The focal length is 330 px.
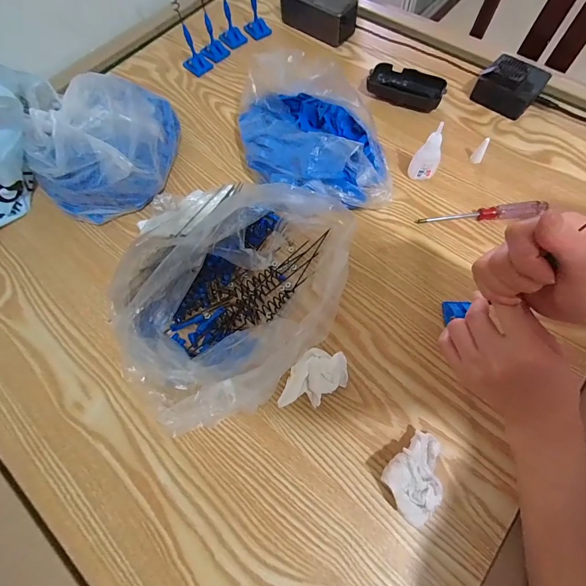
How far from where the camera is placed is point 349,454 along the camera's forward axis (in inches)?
12.51

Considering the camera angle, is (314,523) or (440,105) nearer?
(314,523)

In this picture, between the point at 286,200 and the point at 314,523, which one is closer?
the point at 314,523

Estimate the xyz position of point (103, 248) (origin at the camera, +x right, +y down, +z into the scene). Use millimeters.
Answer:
(-242, -56, 426)

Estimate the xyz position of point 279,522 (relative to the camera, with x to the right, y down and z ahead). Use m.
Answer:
(-0.013, 0.205, 0.298)

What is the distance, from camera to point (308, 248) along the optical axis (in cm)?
40.8

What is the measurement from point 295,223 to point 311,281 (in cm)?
8.2

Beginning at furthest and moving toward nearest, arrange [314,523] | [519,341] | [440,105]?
[440,105]
[314,523]
[519,341]

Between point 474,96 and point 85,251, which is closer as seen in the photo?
point 85,251

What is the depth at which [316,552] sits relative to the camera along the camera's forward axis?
288mm

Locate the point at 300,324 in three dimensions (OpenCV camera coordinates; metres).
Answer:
(0.008, 0.035, 0.363)

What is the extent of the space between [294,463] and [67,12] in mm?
1392

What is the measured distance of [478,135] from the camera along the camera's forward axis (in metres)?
0.472

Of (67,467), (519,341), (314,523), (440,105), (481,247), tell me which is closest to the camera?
(519,341)

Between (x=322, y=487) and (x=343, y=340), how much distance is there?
0.466 feet

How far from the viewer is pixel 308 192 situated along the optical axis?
1.350 ft

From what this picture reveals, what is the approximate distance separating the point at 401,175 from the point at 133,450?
45.4 cm

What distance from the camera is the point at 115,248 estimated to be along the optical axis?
424 mm

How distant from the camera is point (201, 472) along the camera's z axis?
1.039ft

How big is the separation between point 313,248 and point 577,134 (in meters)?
0.409

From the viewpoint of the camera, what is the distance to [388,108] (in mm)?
501

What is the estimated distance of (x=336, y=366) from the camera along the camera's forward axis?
326 millimetres

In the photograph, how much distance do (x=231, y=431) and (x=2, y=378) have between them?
0.867ft
